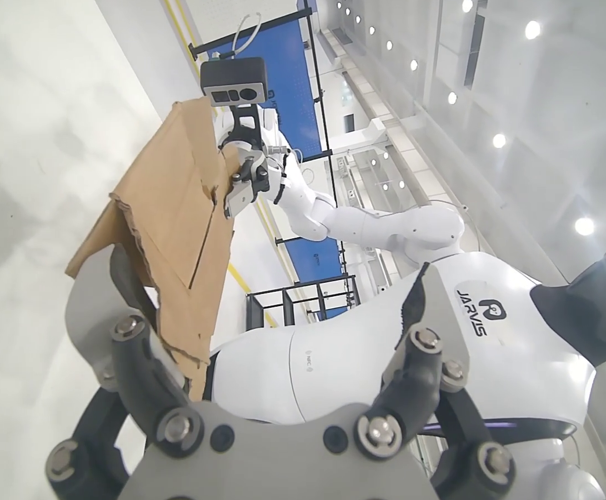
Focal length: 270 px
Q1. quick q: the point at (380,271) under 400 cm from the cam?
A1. No

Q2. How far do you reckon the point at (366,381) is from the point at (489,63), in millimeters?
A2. 5068 mm

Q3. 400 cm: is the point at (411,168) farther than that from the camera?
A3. Yes

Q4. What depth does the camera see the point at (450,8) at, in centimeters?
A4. 403.5 cm

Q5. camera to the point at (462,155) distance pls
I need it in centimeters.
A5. 475.1 cm

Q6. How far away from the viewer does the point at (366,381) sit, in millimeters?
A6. 442 mm

